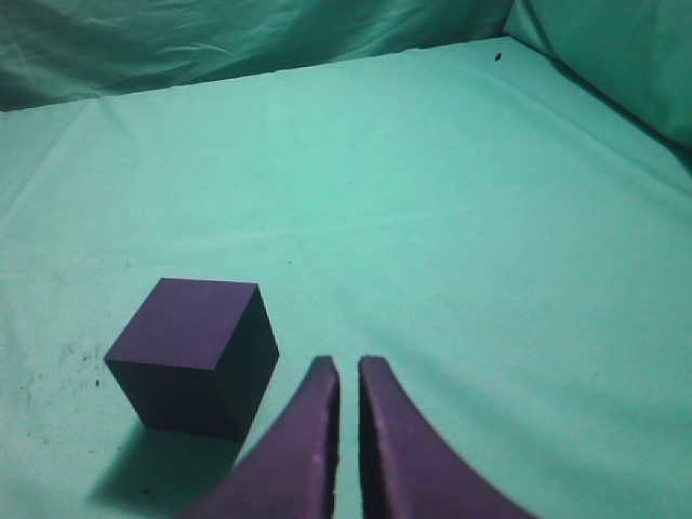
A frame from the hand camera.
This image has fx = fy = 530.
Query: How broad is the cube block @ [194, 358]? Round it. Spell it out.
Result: three inches
